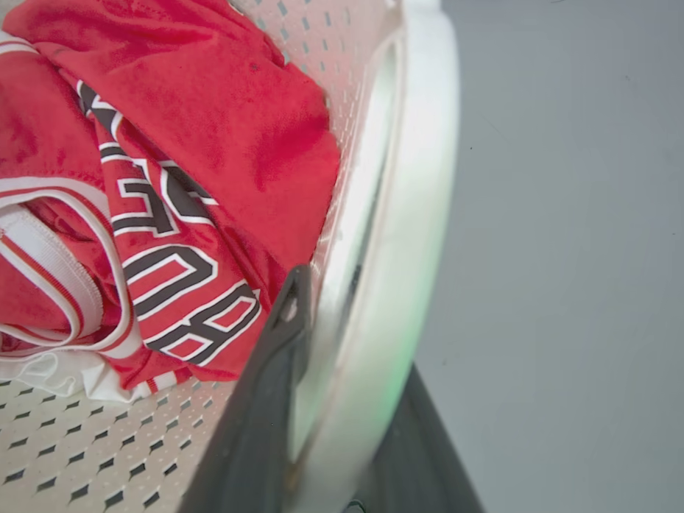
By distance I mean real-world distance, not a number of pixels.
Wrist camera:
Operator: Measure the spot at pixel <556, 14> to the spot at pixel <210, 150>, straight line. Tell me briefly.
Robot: Approximately 18.0 in.
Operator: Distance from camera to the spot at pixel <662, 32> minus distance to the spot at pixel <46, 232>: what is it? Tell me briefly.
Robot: by 10.2 in
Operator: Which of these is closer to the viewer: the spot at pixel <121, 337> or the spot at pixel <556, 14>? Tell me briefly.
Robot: The spot at pixel <121, 337>, it seems.
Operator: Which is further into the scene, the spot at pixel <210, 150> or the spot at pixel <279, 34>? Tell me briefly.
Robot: The spot at pixel <279, 34>, by depth.
